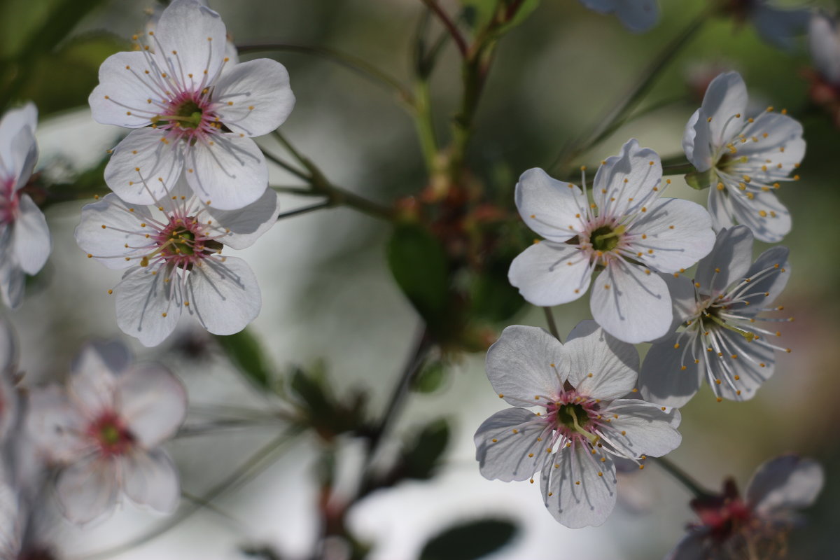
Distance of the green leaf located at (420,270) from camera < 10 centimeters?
no

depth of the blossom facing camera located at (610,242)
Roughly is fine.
roughly 14 centimeters

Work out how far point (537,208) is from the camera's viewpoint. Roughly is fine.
roughly 14 centimeters

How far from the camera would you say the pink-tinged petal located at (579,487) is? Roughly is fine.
roughly 14 centimeters

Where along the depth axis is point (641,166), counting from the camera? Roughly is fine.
roughly 14 centimeters

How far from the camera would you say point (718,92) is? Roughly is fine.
roughly 14 centimeters

